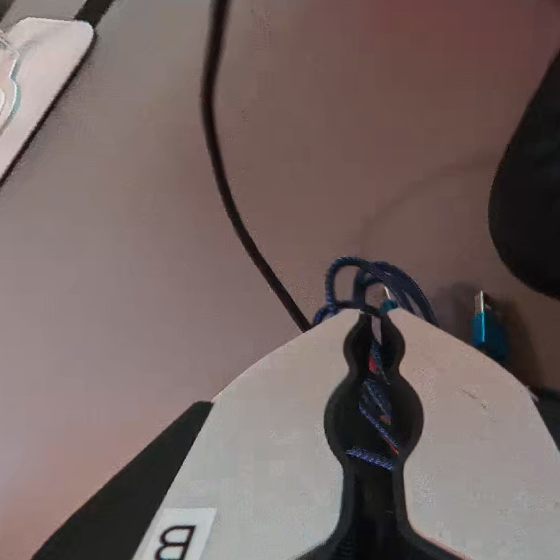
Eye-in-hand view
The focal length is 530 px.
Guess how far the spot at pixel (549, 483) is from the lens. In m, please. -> 0.068
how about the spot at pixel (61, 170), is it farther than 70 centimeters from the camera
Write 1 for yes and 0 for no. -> 0
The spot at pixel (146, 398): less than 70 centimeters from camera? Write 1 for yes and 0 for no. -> 1
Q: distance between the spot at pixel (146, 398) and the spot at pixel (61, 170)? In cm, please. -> 23.1
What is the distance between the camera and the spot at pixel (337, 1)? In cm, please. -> 35.6
